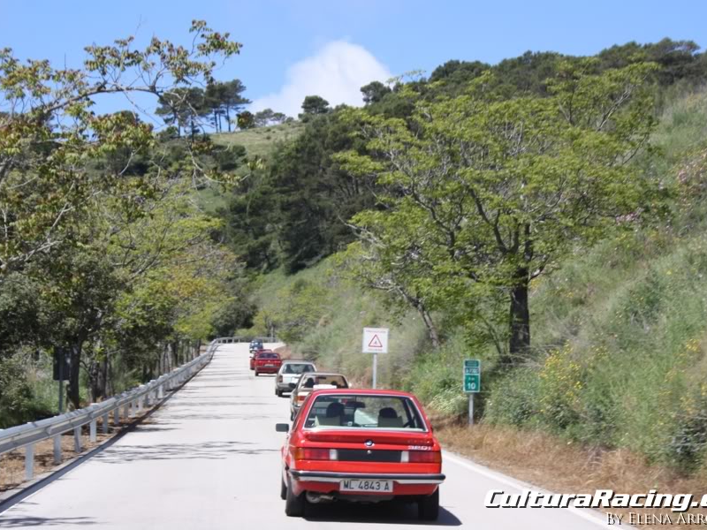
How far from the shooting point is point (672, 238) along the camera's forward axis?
77.3ft

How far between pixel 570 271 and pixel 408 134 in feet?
23.1

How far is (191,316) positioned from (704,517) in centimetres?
4655

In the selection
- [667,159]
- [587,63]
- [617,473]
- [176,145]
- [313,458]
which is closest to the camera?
[313,458]

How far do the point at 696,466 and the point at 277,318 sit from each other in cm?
6860

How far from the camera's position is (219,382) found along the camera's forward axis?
166ft

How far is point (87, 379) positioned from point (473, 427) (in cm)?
2851

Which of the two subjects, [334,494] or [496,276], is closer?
[334,494]

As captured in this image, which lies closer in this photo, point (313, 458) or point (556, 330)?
point (313, 458)

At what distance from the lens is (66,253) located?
2259cm

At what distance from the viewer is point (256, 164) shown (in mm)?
16475

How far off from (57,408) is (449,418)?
16238mm

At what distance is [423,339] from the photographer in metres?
33.0

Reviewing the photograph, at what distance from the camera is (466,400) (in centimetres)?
2228

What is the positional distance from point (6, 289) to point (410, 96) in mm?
11237

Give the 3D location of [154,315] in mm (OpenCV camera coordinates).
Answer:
(-7221, 1841, 33369)

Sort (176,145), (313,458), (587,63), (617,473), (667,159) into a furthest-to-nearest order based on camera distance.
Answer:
(667,159), (587,63), (176,145), (617,473), (313,458)

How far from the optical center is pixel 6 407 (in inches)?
1077

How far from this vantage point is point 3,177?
623 inches

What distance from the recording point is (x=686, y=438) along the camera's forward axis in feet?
39.0

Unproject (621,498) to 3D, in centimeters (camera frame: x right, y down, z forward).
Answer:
(340, 296, 1170)

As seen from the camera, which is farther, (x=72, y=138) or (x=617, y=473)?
(x=72, y=138)

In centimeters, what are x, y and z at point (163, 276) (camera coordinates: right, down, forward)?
(-723, 42, 3496)
